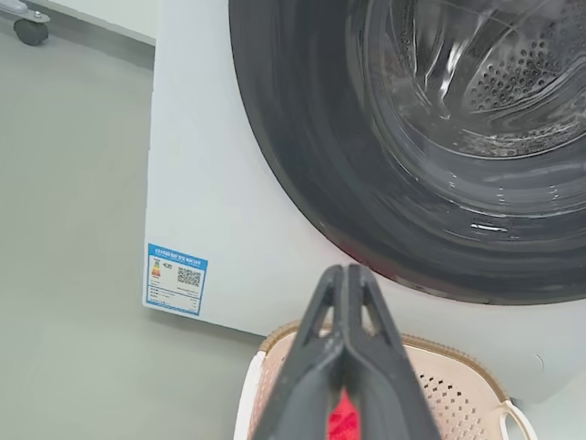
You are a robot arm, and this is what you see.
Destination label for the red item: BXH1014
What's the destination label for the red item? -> The red item's destination label is BXH1014.
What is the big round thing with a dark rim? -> A washing machine door
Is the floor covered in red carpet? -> No, the floor is smooth and grey-green.
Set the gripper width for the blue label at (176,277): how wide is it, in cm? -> 7.4
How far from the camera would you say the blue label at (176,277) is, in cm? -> 55.7
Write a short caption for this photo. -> A robot gripper reaches over a basket in front of a white front-loading machine.
